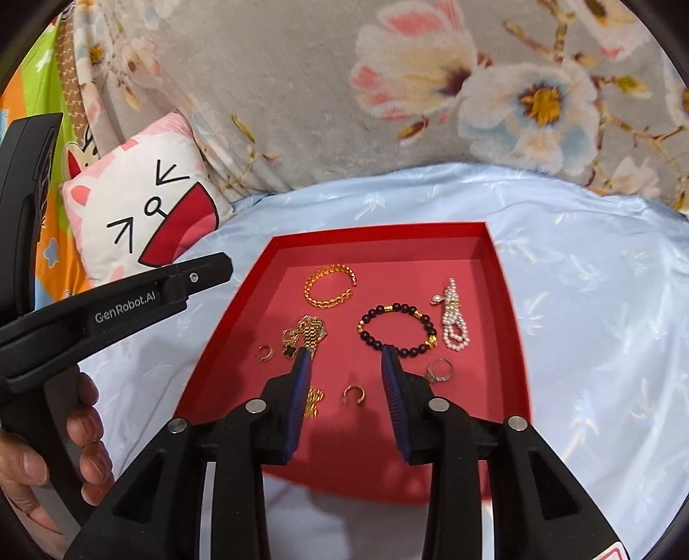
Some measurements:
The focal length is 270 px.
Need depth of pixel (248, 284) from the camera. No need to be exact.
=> 10 in
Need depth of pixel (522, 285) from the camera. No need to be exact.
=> 9 in
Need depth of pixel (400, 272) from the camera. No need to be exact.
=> 11 in
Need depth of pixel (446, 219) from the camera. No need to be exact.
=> 12 in
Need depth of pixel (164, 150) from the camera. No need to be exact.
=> 15 in
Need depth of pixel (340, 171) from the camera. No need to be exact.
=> 17 in
